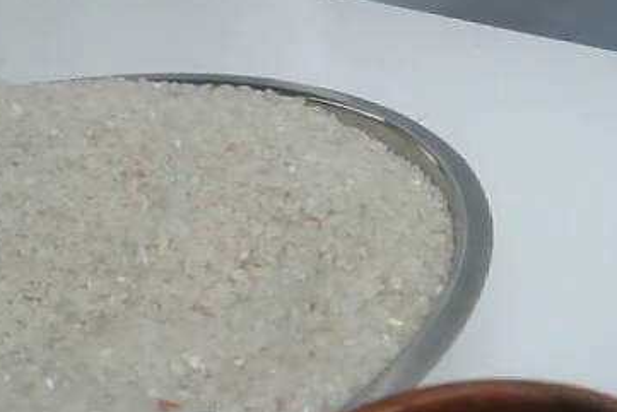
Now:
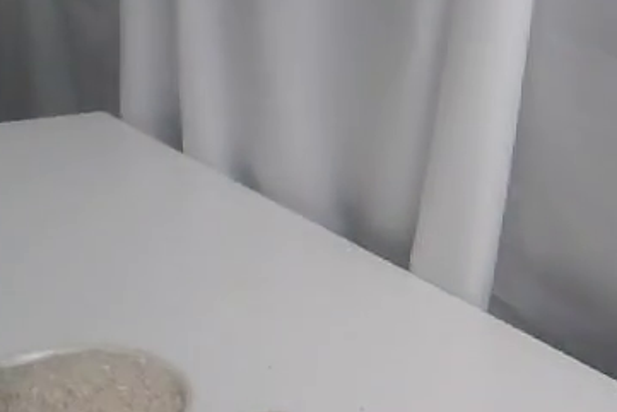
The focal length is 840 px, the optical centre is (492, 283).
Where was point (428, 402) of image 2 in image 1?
[222, 67]
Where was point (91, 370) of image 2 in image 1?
out of view
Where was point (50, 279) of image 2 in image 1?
out of view
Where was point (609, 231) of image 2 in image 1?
out of view
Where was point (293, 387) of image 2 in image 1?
[27, 74]
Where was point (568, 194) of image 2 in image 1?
out of view
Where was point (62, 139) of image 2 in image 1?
out of view
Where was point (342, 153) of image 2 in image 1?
out of view
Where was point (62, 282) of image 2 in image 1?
out of view
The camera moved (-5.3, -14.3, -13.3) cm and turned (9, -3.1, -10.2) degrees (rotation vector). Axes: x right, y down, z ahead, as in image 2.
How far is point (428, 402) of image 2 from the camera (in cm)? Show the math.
In image 1: (222, 67)
Lens distortion: small
With the camera's turn undone = (222, 67) rotated by (-9, 3.1, 10.2) degrees = (308, 167)
Shift in y = 167 − 402 = -235 px
Pixels from centre = 167 − 283 = -116 px
Depth = (focal length × move down − pixels from centre × move ahead) ÷ shift = (840 × (-14.3) − (-116) × (-13.3)) ÷ (-235) = (-12012 − 1542.8) ÷ (-235) = -13554.8 ÷ (-235) = 57.7 cm
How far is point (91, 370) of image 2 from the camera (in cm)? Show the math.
In image 1: out of view, so can't triangulate
Depth ≈ 49.0 cm
